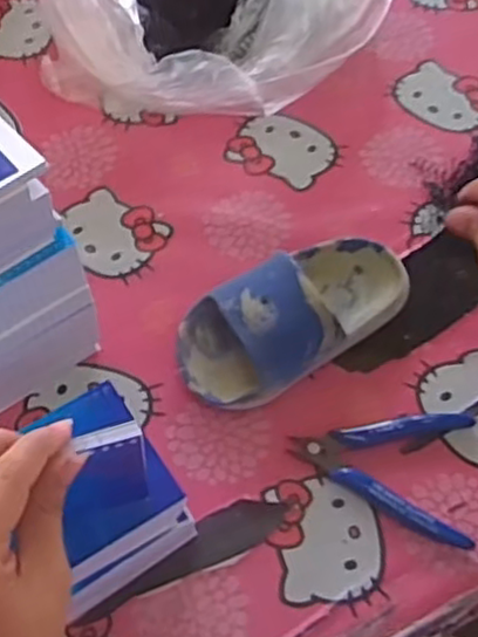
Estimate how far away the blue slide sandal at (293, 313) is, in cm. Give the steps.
Edge pixels: (185, 384), (387, 248)
Physical size across the line of sight ≈ 16.6 cm
Size in the image = √((387 − 185)² + (384 − 248)²) = 244 px
Focal length ≈ 780 px
Distance from the camera = focal length × physical size ÷ size in the image = 780 × 16.6 ÷ 244 = 53.1 cm
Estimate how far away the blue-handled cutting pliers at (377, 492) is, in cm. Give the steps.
Edge pixels: (291, 438), (474, 547)
Physical size across the line of sight ≈ 13.6 cm
Size in the image = √((474 − 291)² + (547 − 438)²) = 213 px
Distance from the camera = focal length × physical size ÷ size in the image = 780 × 13.6 ÷ 213 = 49.8 cm
